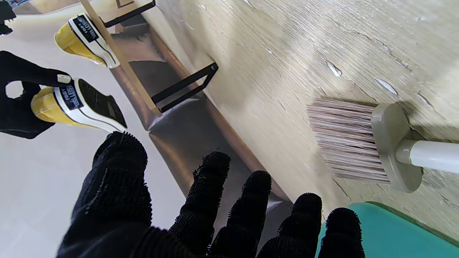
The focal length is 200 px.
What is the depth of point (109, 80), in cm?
62.5
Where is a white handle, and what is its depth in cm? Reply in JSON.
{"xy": [430, 154], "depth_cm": 11.8}
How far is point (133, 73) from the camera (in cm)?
38.2
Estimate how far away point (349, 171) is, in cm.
19.2
